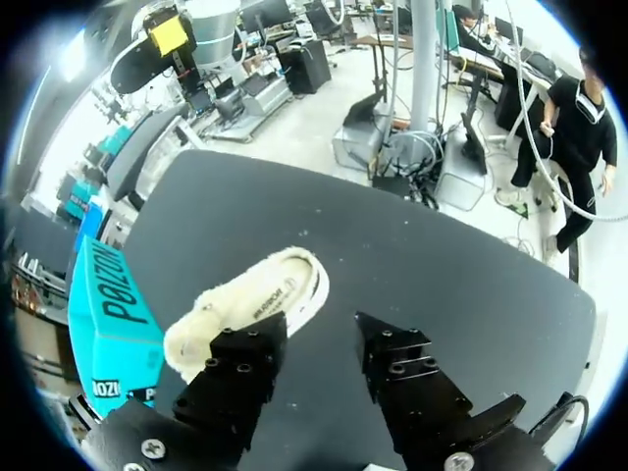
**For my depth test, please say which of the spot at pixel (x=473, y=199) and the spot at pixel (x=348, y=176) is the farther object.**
the spot at pixel (x=348, y=176)

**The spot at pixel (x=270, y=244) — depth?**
11.7 inches

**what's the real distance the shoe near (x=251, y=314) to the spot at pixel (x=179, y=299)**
7.4 inches

